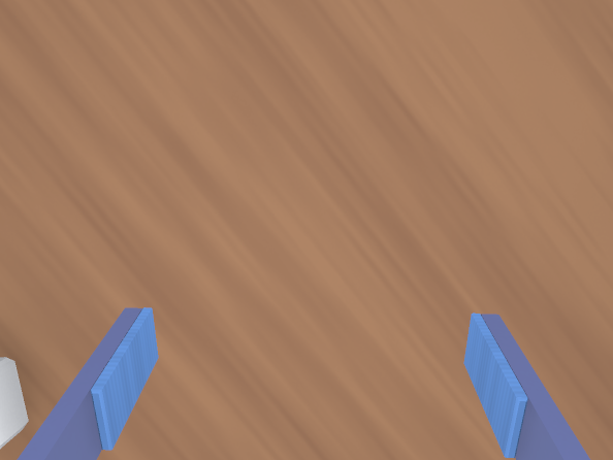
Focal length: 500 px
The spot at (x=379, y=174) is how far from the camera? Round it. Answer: about 16 centimetres
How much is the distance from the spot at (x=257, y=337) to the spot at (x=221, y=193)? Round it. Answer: about 5 centimetres
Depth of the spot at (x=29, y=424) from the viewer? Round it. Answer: about 16 centimetres
